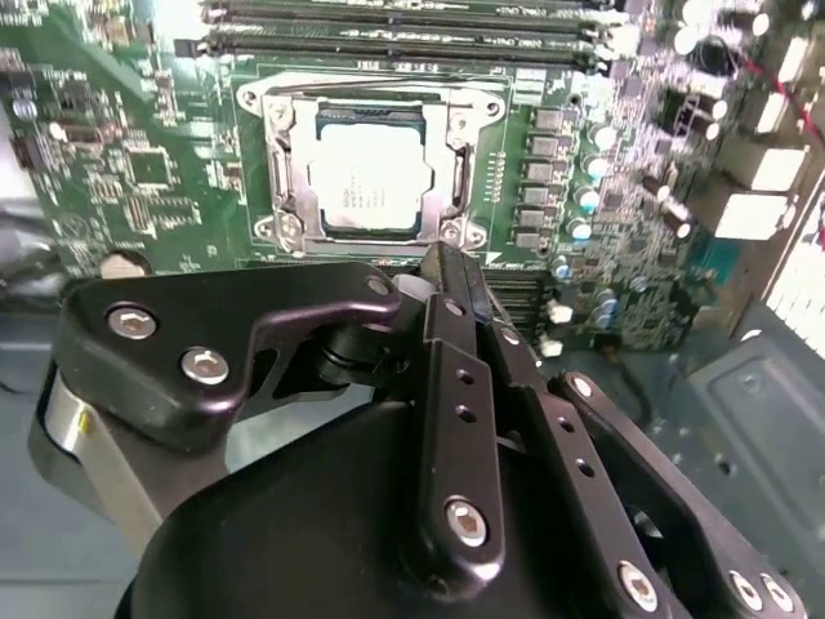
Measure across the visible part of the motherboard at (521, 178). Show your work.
True size ≈ 30.5 cm
Endpoints: (32, 178), (795, 178)
Size in pixels = 795 - 32 = 763 px
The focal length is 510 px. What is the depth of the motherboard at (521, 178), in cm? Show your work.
Distance from the camera = focal length · true size / size in pixels = 510 · 30.5 / 763 = 20.4 cm
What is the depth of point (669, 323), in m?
0.261
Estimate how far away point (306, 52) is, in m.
0.187
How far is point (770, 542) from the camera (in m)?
0.165
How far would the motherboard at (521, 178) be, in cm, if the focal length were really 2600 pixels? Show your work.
Distance from the camera = focal length · true size / size in pixels = 2600 · 30.5 / 763 = 103.9 cm
